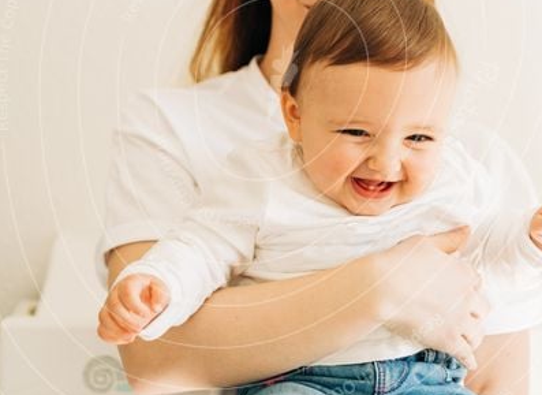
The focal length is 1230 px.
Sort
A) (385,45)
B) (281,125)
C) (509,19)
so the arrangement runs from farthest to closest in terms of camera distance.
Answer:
(509,19)
(281,125)
(385,45)

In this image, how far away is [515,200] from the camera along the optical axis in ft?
2.94

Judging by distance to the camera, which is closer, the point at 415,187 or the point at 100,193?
the point at 415,187

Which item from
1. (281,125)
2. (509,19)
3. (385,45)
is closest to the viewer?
(385,45)

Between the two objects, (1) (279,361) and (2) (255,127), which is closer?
(1) (279,361)

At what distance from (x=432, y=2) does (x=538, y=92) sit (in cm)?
28

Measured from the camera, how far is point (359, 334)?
782 millimetres

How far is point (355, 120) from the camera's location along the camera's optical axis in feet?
2.53

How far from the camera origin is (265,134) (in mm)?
931

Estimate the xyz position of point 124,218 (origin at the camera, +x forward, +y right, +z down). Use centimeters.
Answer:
(88, -10, 1)

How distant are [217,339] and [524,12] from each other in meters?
0.47

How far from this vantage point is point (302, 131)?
80 cm

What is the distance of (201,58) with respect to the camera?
100cm

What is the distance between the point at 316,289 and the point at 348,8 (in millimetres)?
178

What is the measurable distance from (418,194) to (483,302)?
0.28 ft

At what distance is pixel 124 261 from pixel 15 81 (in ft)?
0.96

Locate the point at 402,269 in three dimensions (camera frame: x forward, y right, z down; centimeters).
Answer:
(78, 8, 5)

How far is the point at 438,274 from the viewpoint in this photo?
2.62 ft

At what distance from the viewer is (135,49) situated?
1.09 m

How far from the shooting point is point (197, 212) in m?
0.83

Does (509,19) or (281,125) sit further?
(509,19)

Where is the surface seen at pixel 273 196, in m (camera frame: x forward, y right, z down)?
(0.81, 0.00, 0.00)
